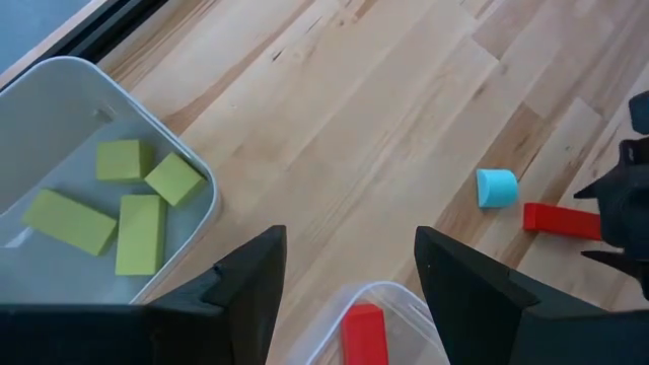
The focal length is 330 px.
<question>Suppose the yellow-green bar block at pixel (174,178) got nudged directly toward the red block at pixel (363,320). Would it move to the left or right in the image? Format: JSON</question>
<answer>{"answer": "right"}</answer>
<question>Suppose the right side of the image were blacked out. Would the yellow-green bar block at pixel (174,178) be hidden? Format: JSON</question>
<answer>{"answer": "no"}</answer>
